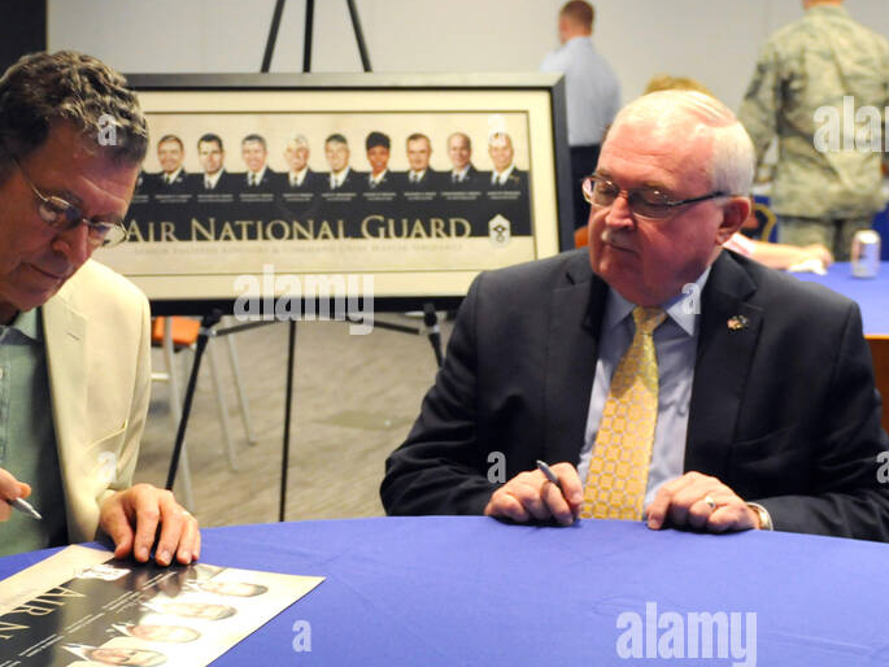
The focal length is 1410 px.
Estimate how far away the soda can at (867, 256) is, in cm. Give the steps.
Edge pixels: (866, 228), (864, 278)
Actual size ≈ 15.8 cm
Size in pixels = sqrt((866 - 864)^2 + (278 - 228)^2) = 50 px
Distance from the camera = focal length * actual size / size in pixels = 1410 * 15.8 / 50 = 445.6 cm
